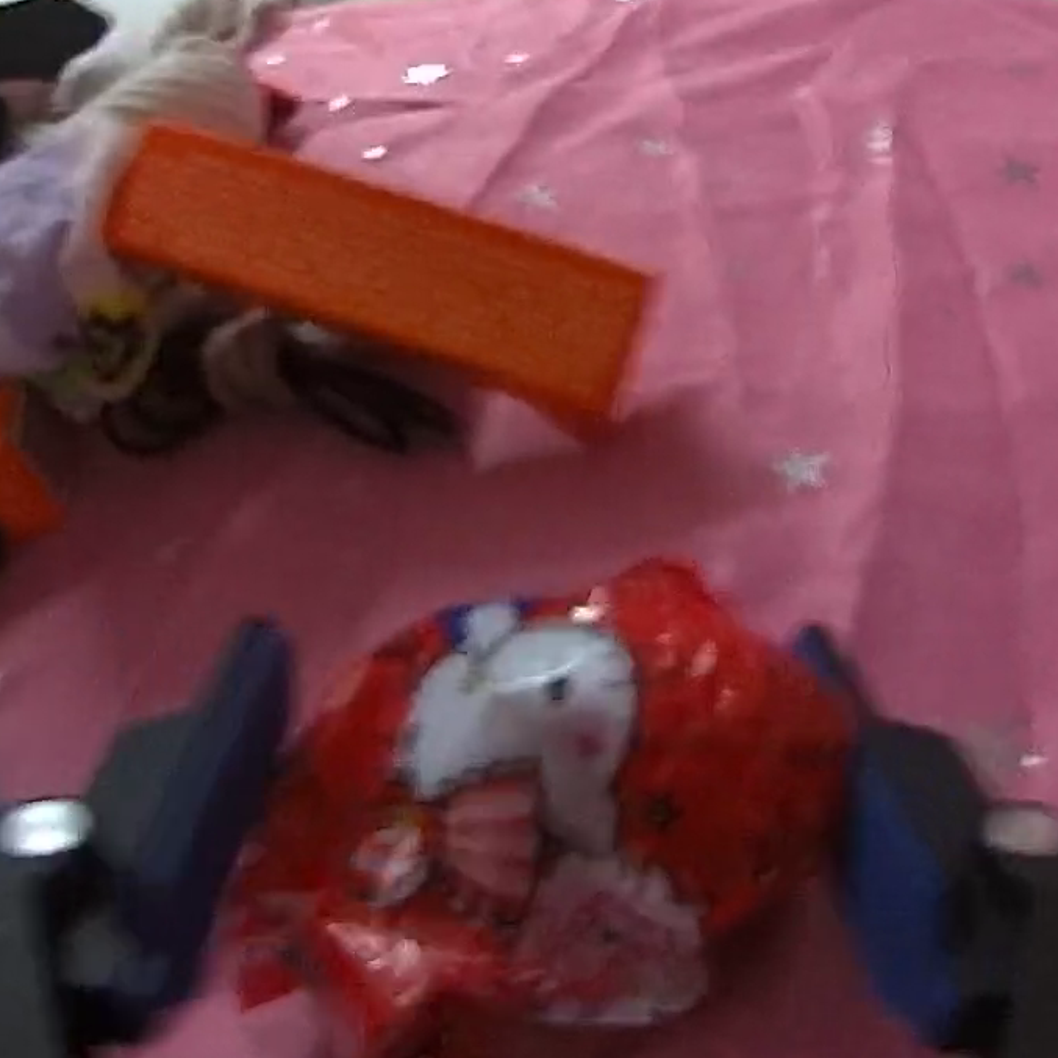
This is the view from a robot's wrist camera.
width across the orange box @ (538, 319) (centimeters):
2.4
